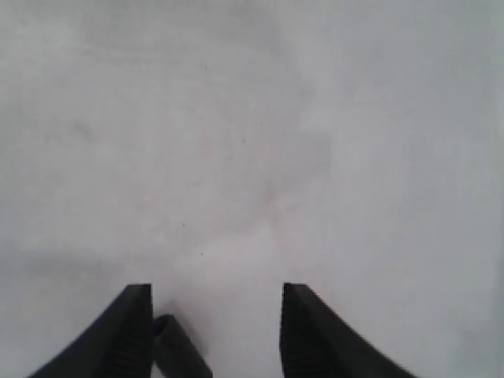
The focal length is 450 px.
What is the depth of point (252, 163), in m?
0.214
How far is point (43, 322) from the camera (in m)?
0.179
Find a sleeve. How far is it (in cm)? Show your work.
Position in the image: (181, 357)
Edge pixels: (159, 369), (195, 345)
Apparent span = √((195 − 159)² + (369 − 345)²) = 43 px
Physical span ≈ 1.8 cm
Distance = focal length × physical span ÷ apparent span = 450 × 1.8 ÷ 43 = 18.8 cm
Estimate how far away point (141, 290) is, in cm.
11.0
